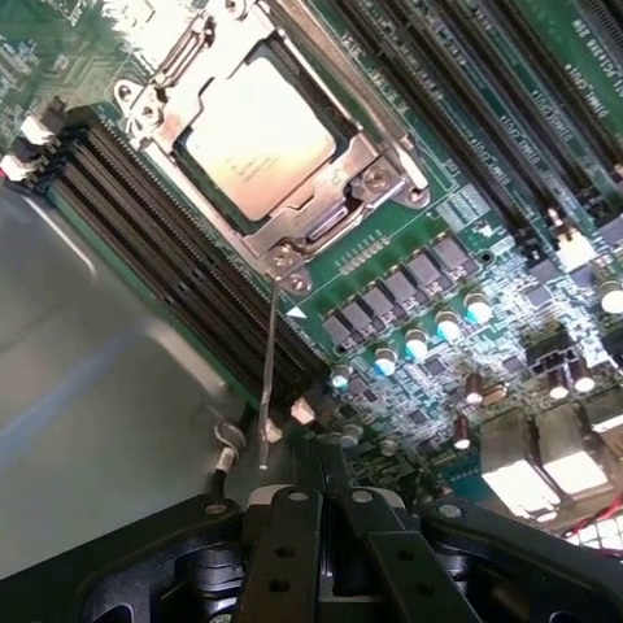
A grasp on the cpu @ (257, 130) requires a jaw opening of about 4.3 centimetres.
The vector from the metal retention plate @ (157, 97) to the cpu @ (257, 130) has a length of 3.9 centimetres.
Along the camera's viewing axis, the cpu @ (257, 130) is 17.0 centimetres out.
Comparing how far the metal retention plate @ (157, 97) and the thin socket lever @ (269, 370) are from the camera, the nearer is the metal retention plate.
